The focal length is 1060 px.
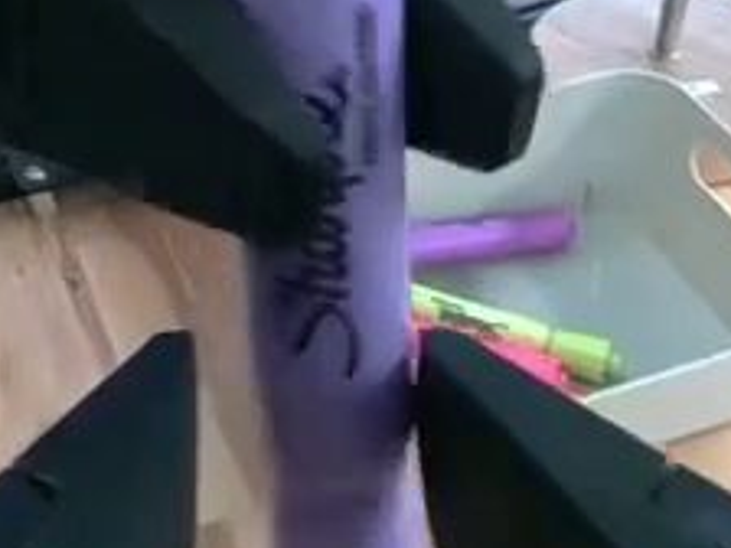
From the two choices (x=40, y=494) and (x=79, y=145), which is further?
(x=79, y=145)

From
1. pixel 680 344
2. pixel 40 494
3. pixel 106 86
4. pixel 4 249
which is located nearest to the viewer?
pixel 40 494

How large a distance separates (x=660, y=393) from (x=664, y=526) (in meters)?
0.341

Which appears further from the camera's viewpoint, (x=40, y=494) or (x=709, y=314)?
(x=709, y=314)

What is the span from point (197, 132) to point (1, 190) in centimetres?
47.8

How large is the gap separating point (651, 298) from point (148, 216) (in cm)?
24.0

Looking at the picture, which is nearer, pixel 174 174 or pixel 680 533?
pixel 680 533

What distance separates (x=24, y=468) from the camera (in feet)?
0.238

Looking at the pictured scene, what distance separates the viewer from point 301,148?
0.086 metres

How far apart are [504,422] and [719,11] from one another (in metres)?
0.561

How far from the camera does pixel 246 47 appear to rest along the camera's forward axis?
8.7 cm

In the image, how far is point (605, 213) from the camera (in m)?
0.514

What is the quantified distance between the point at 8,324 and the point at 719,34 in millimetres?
395

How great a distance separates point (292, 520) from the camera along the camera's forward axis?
0.362ft

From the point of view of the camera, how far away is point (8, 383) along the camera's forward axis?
0.455 m

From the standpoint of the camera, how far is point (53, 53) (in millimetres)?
92

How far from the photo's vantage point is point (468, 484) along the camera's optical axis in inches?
3.57

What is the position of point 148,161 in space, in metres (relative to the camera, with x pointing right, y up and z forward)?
(-0.019, 0.010, 0.092)

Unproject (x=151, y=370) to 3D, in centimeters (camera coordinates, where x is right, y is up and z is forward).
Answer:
(-1.9, -0.8, 9.3)

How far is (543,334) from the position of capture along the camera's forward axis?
1.508 ft

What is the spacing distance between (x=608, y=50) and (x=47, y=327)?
32.0 cm

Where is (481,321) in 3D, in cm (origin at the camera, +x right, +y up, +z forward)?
(4.7, -1.9, 46.2)

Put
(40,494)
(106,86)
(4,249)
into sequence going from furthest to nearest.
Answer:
(4,249), (106,86), (40,494)
